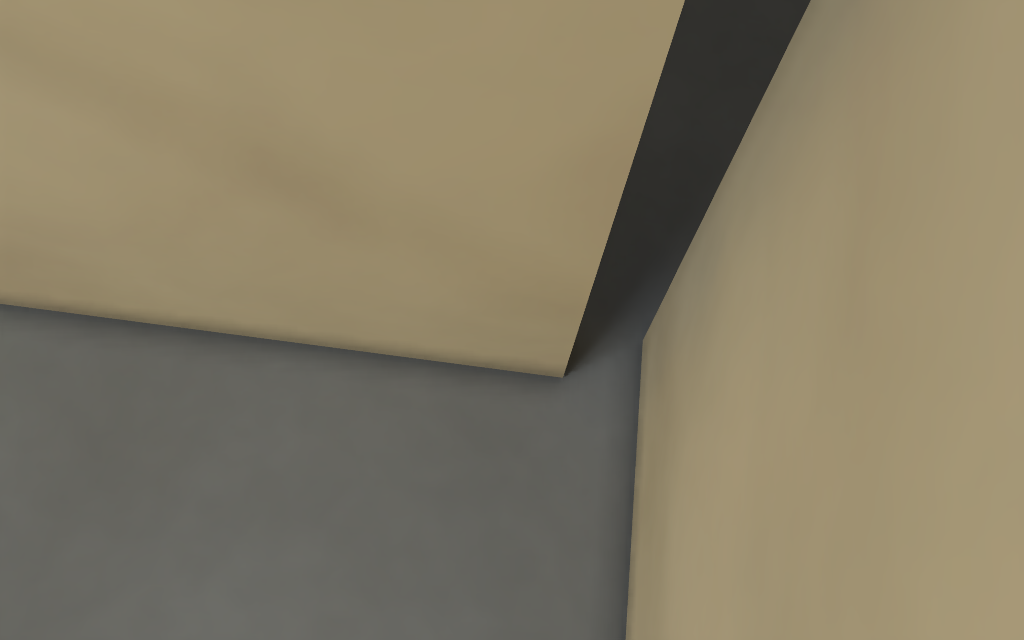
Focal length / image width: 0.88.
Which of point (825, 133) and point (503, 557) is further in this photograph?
point (503, 557)

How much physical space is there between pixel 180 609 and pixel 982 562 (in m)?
0.81

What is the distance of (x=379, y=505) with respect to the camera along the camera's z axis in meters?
0.97

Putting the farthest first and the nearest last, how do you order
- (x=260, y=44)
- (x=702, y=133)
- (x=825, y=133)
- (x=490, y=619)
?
(x=702, y=133) > (x=490, y=619) > (x=260, y=44) > (x=825, y=133)

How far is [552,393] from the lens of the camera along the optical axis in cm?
103.5

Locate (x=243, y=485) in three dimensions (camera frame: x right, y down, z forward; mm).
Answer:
(-287, 177, 968)

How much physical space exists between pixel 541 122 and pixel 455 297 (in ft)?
0.97

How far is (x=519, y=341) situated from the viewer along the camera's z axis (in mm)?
966

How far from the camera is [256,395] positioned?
39.80 inches

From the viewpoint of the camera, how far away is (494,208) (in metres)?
0.73

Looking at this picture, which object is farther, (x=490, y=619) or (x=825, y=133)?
(x=490, y=619)

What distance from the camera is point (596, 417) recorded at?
40.42 inches

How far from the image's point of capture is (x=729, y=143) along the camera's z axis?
120.1 cm

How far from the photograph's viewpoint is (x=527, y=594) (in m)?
0.94

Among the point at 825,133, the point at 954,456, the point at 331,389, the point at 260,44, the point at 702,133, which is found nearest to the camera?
the point at 954,456

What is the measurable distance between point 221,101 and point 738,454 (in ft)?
1.43

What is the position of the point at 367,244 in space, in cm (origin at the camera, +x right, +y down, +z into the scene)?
(-12.9, -6.8, 81.2)

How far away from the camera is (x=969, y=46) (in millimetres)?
358

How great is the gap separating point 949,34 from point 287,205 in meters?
0.54

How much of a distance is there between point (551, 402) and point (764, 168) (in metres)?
0.46

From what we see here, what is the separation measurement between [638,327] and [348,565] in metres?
0.43

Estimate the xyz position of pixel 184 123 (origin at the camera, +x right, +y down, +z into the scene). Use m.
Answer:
(-0.244, -0.147, 0.676)

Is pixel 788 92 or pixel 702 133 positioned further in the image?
pixel 702 133
